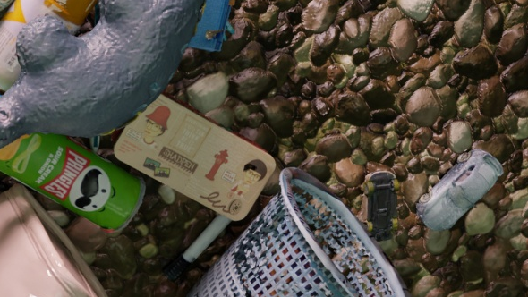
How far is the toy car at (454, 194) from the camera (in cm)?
103.8
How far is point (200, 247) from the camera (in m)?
0.965
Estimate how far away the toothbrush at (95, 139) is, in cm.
88.8
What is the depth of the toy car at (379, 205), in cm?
101.2
